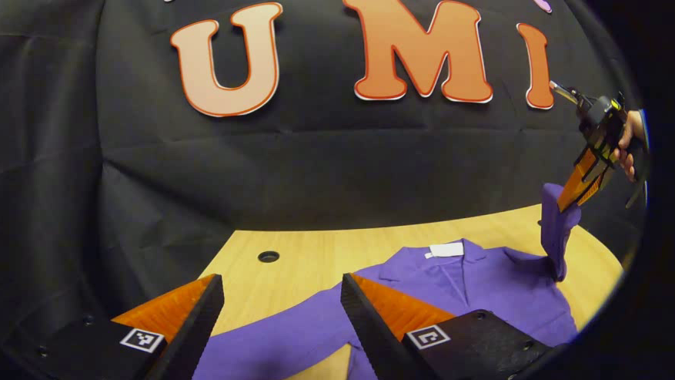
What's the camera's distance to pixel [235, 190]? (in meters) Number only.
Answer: 0.69
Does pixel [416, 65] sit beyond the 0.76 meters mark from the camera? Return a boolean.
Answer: false
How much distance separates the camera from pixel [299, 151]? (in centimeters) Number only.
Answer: 64
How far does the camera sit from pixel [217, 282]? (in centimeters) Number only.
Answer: 13
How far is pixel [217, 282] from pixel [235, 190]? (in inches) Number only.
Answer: 24
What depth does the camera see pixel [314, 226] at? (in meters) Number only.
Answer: 0.75
